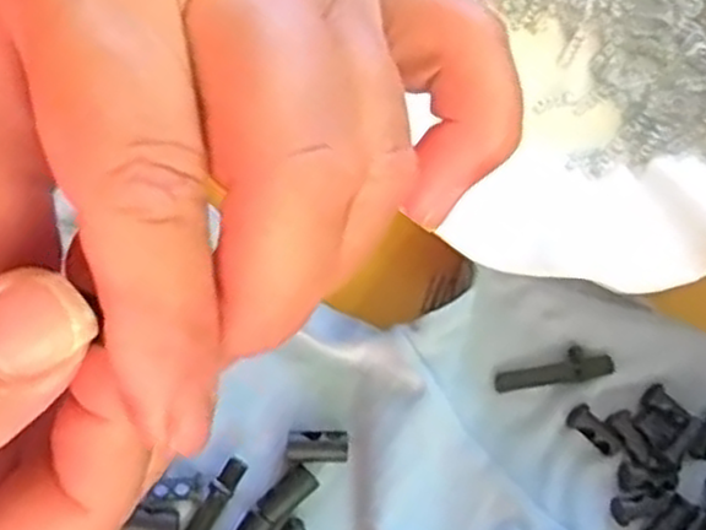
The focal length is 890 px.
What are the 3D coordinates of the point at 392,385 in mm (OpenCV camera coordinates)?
(12, 35, 263)

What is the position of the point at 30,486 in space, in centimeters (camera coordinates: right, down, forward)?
(-5.4, 3.7, 14.8)

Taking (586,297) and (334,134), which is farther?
(586,297)

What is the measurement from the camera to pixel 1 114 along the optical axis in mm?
151

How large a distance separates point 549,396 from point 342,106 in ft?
0.54

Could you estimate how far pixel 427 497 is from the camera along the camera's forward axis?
263 millimetres

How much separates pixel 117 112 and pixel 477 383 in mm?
176

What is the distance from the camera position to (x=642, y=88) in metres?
0.30

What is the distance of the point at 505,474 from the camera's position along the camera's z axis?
26.8 centimetres

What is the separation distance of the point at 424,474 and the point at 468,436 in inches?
0.69

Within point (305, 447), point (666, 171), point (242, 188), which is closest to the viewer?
point (242, 188)

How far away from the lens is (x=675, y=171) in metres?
0.29

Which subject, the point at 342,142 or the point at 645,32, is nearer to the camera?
the point at 342,142

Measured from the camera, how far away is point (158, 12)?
13.0 cm

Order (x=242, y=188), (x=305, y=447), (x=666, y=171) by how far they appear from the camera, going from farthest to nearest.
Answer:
(x=666, y=171) → (x=305, y=447) → (x=242, y=188)

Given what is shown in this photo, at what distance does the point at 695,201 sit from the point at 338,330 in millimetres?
117

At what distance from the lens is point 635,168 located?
289 mm

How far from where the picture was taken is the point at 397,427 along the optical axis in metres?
0.26

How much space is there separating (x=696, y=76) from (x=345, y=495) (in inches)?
6.90

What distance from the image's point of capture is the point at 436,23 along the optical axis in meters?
0.15

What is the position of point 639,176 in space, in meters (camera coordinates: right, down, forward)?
(0.091, -0.028, 0.288)

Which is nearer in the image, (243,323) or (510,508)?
(243,323)
